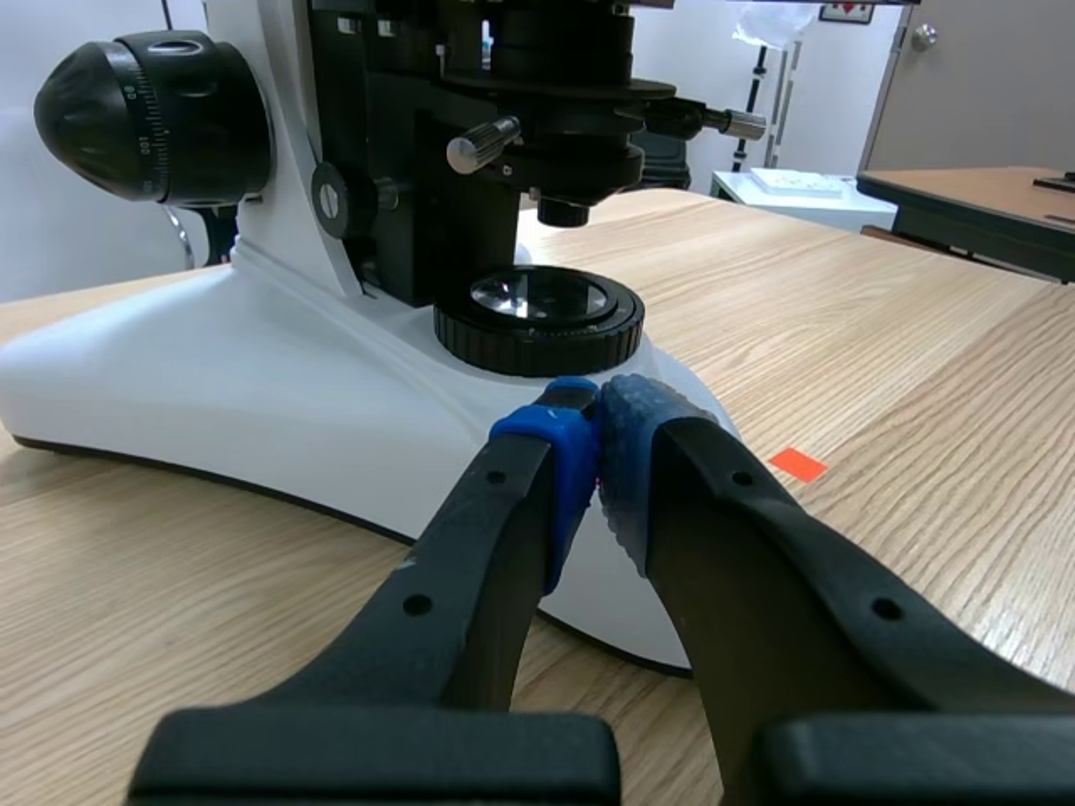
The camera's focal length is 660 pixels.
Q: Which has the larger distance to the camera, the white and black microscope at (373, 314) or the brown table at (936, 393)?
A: the brown table
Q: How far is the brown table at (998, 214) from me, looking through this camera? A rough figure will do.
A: roughly 76 cm
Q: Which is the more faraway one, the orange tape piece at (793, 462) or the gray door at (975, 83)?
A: the gray door
